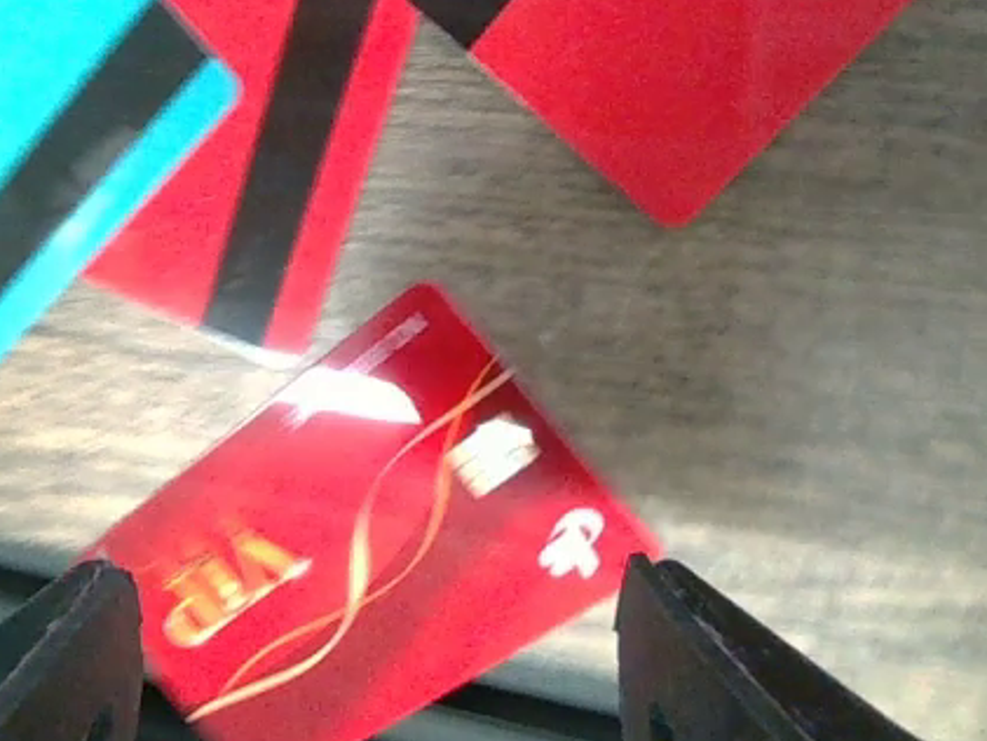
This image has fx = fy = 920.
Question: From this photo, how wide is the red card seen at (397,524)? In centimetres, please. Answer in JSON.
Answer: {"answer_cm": 5.3}

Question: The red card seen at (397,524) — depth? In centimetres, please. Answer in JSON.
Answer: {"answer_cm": 14.1}

